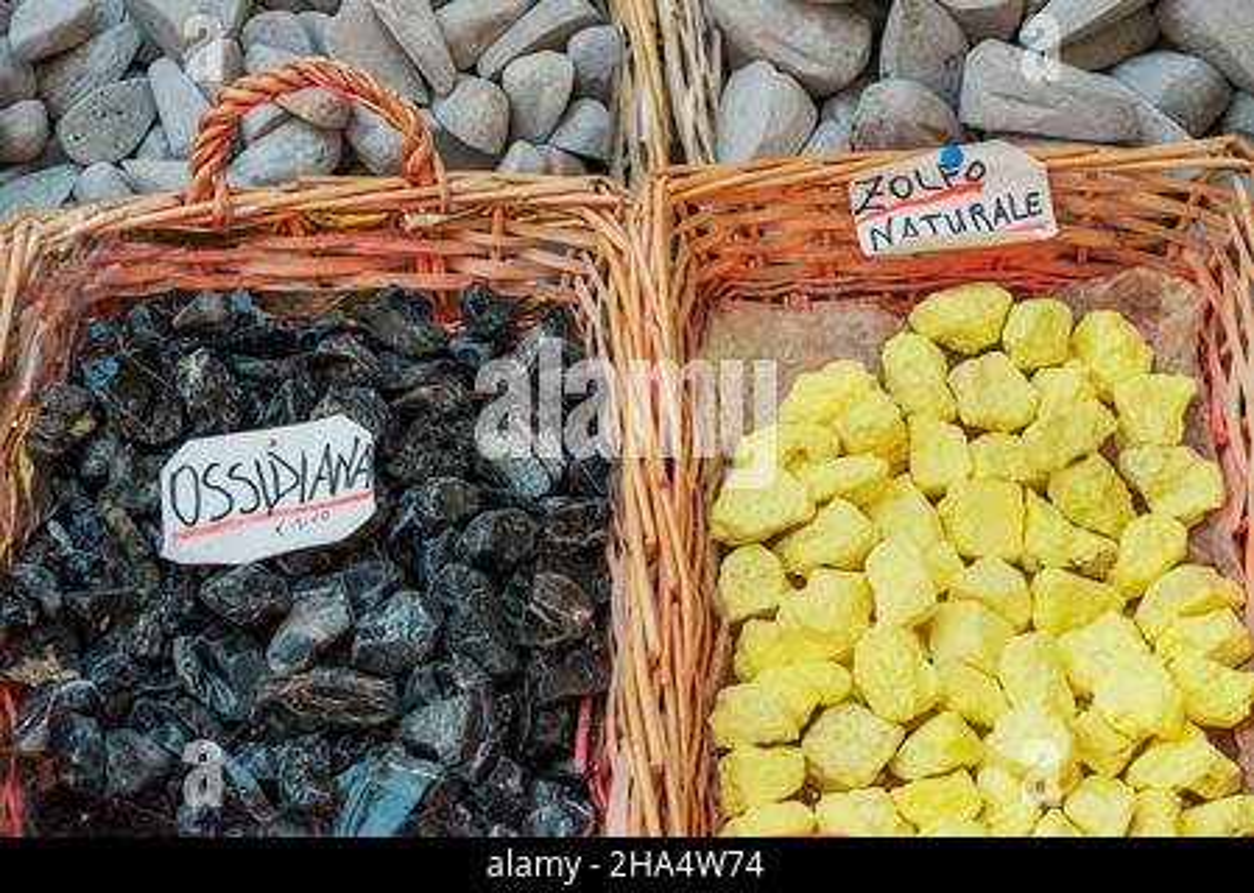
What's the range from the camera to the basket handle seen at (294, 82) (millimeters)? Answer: Around 1087 mm
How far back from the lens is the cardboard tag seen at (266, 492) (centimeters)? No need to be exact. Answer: Around 106 cm
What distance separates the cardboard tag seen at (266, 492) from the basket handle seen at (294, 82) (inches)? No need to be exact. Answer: Around 7 in
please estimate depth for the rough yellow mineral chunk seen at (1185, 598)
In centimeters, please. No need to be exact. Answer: Around 107 cm
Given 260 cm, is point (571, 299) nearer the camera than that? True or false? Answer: True
